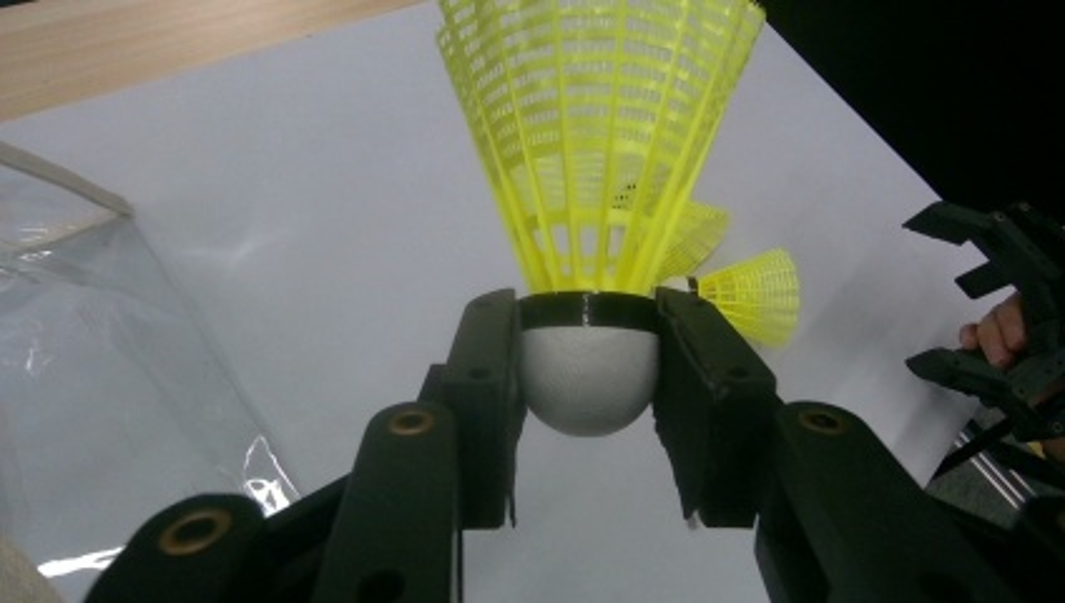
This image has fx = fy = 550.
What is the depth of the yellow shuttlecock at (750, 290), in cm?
34.6
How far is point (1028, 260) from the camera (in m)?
0.315
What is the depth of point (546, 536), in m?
0.290
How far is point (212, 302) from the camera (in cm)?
28.8
